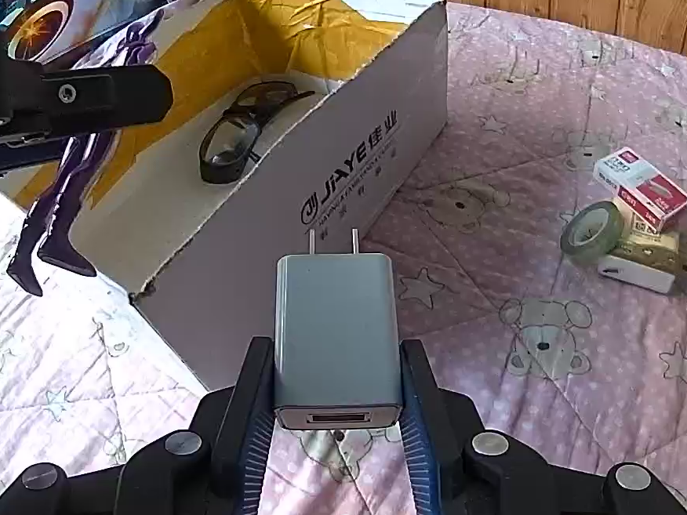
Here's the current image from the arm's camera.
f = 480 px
Suppose the robot picks up the tape roll, then the grey USB charger. Which way does its hand move between the picks, left or right? Format: JSON
Answer: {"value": "left"}
Measured horizontally, which is nearer the left border of the photo: the grey USB charger or the tape roll? Format: JSON
Answer: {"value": "the grey USB charger"}
